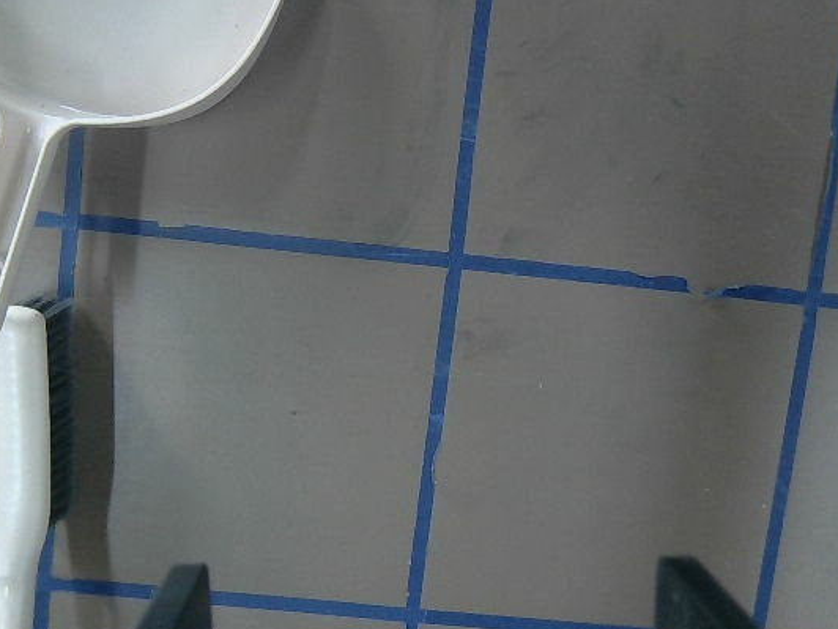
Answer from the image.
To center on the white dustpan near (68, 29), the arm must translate left.
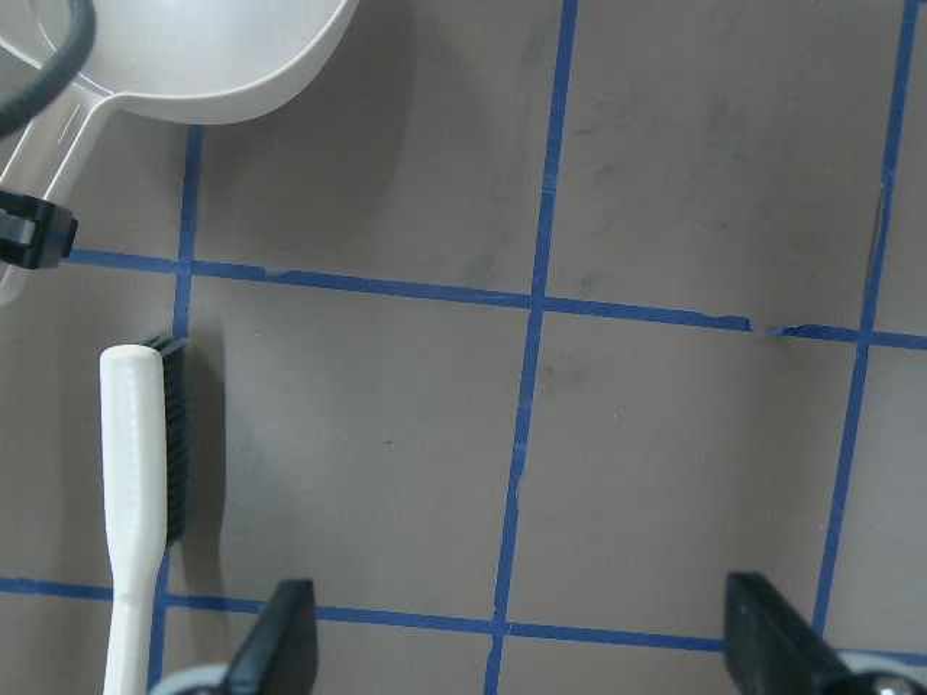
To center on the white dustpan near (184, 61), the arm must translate left.
